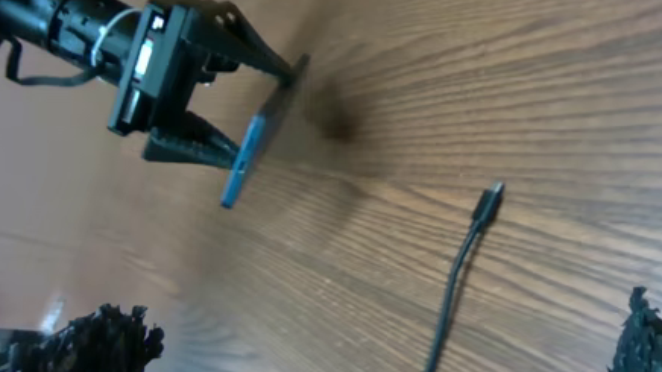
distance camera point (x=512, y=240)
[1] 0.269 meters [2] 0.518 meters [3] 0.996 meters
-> 1
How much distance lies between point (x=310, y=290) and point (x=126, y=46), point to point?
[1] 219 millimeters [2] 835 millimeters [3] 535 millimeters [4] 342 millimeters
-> 1
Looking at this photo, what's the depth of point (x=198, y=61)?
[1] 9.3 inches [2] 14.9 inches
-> 2
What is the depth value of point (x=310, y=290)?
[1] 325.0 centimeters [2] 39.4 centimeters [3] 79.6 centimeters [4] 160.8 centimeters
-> 2
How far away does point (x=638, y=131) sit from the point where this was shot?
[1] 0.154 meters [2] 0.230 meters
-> 2
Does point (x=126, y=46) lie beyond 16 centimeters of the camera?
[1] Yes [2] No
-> 1
